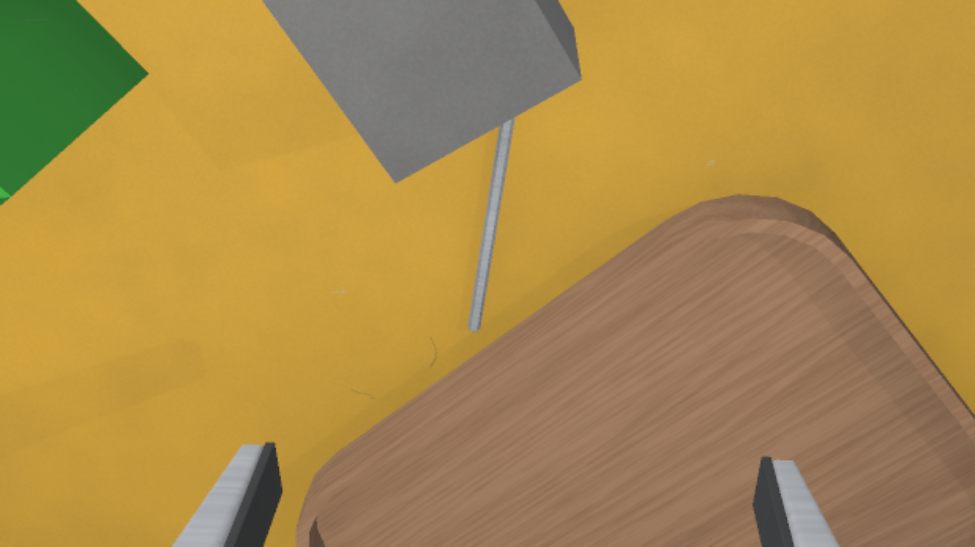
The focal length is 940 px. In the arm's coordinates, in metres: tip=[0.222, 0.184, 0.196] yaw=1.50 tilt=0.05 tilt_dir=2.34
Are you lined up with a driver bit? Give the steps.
Driver bit: at (491, 223)
Going straight down, the gripper lands at: (522, 209)
Error right in the picture ≈ -0.008 m
Error up in the picture ≈ -0.003 m
Picture right, in the arm's axes = (cos(yaw), sin(yaw)) = (cos(1.50), sin(1.50)) = (0.071, 0.997)
Picture up, in the arm's axes = (-sin(yaw), cos(yaw)) = (-0.997, 0.071)
Move = error right · picture right + error up · picture up = -0.008 · (0.071, 0.997) + (-0.003) · (-0.997, 0.071) = (0.002, -0.008) m
Goal = tip + move = (0.222, 0.184) + (0.002, -0.008) = (0.224, 0.176) m
Distance to move = √(0.002² + (-0.008)²) = 0.008 m
Lined up (within 0.02 m)? 0.008 < 0.02, so yes
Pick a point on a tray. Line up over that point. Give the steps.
Tray: at (663, 462)
Going straight down, the gripper lands at: (522, 209)
Error right in the picture ≈ 0.044 m
Error up in the picture ≈ -0.082 m
Picture right, in the arm's axes = (cos(yaw), sin(yaw)) = (cos(1.50), sin(1.50)) = (0.071, 0.997)
Picture up, in the arm's axes = (-sin(yaw), cos(yaw)) = (-0.997, 0.071)
Move = error right · picture right + error up · picture up = 0.044 · (0.071, 0.997) + (-0.082) · (-0.997, 0.071) = (0.085, 0.038) m
Goal = tip + move = (0.222, 0.184) + (0.085, 0.038) = (0.307, 0.222) m
Distance to move = √(0.085² + 0.038²) = 0.093 m
Lined up already (within 0.02 m)? 0.093 ≥ 0.02, so no
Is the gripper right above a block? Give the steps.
Block: at (422, 10)
Going straight down, the gripper lands at: (522, 209)
Error right in the picture ≈ -0.019 m
Error up in the picture ≈ 0.061 m
Picture right, in the arm's axes = (cos(yaw), sin(yaw)) = (cos(1.50), sin(1.50)) = (0.071, 0.997)
Picture up, in the arm's axes = (-sin(yaw), cos(yaw)) = (-0.997, 0.071)
Move = error right · picture right + error up · picture up = -0.019 · (0.071, 0.997) + 0.061 · (-0.997, 0.071) = (-0.062, -0.015) m
Goal = tip + move = (0.222, 0.184) + (-0.062, -0.015) = (0.160, 0.169) m
Distance to move = √((-0.062)² + (-0.015)²) = 0.064 m
Lined up (within 0.02 m)? 0.064 ≥ 0.02, so no
